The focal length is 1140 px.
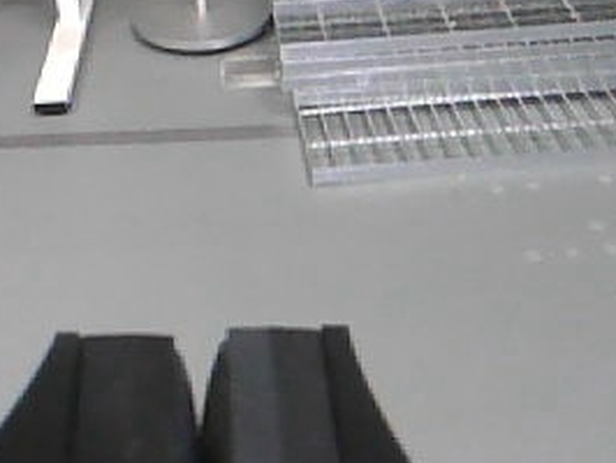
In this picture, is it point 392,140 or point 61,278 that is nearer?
point 61,278

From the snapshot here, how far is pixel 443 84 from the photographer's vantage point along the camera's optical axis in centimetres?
185.1

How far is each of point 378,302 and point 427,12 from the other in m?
0.60

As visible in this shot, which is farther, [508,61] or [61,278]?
[508,61]

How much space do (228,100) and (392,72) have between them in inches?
11.32

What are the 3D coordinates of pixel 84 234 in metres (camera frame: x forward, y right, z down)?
(1.632, -0.321, 0.006)

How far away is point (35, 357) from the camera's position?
136.7cm

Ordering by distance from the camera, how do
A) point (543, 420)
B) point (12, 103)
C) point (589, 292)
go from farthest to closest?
point (12, 103), point (589, 292), point (543, 420)

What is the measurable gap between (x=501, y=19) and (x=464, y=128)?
20.8 centimetres

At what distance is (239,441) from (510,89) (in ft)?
5.88

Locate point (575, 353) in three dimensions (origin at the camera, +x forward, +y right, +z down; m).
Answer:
(1.430, 0.316, 0.142)

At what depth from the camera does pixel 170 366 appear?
143 millimetres

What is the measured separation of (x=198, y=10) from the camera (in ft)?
7.00

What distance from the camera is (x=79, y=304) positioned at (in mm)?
1514

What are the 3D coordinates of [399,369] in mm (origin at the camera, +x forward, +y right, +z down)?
(1412, 108, 164)

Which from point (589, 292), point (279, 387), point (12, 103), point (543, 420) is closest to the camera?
point (279, 387)

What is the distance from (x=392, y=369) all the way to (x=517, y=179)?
446 mm

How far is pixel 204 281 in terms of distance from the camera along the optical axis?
1546 mm

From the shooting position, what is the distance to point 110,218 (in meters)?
1.66

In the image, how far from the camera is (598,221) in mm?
1639

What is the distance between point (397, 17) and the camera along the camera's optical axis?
1890 millimetres

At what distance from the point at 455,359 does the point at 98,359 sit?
1.31 metres
